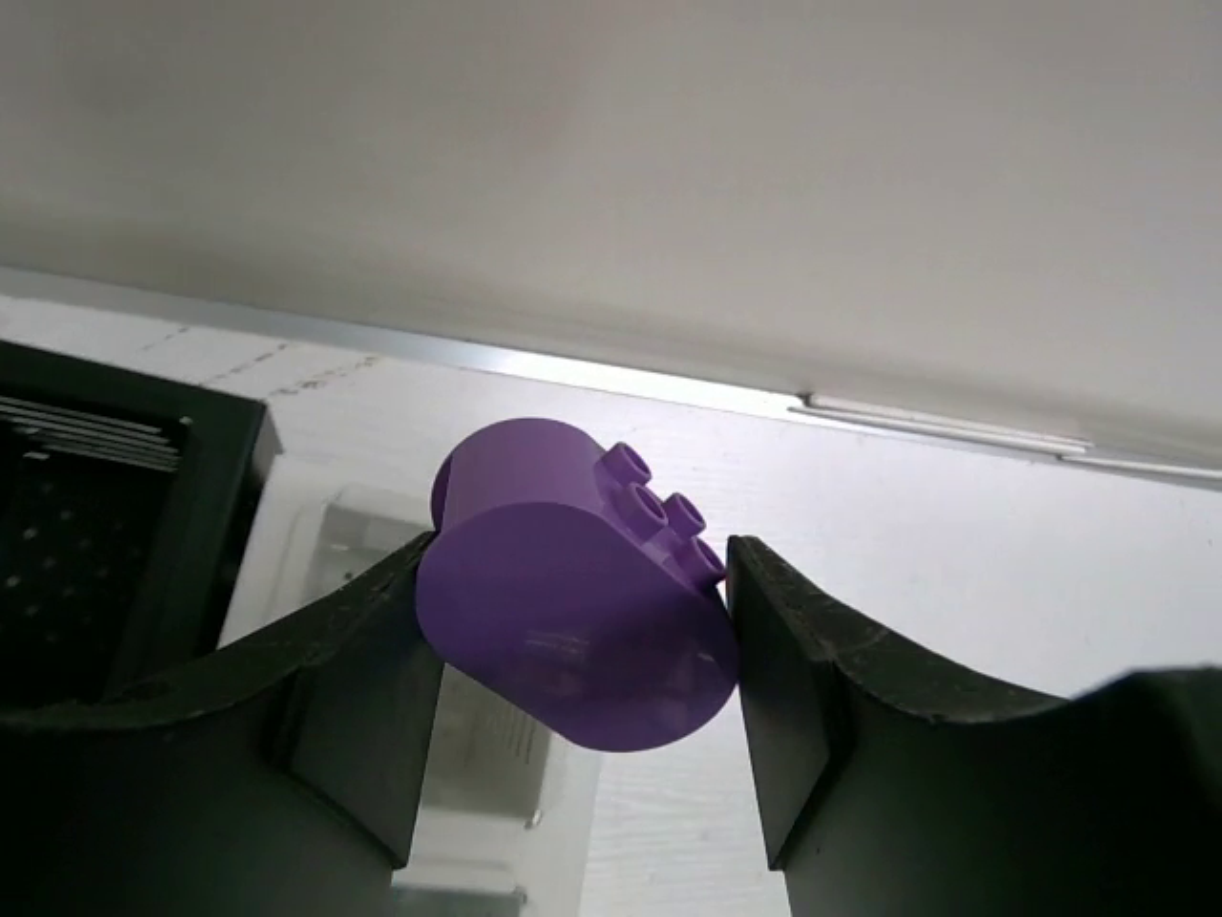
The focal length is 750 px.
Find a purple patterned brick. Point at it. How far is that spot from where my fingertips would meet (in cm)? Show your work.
Where the fingertips would meet: at (587, 550), depth ≈ 14.9 cm
Purple patterned brick: at (566, 587), depth ≈ 12.1 cm
Forward = object depth - fingertip depth = 12.1 - 14.9 = -2.8 cm
Right of the fingertips ≈ -0.2 cm
Down from the fingertips ≈ 0.3 cm
Total distance = sqrt(forward^2 + right^2 + down^2) = sqrt((-2.8)^2 + (-0.2)^2 + 0.3^2) = 2.8 cm
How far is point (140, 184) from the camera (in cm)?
27.1
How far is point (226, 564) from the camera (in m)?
0.194
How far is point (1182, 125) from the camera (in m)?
0.218
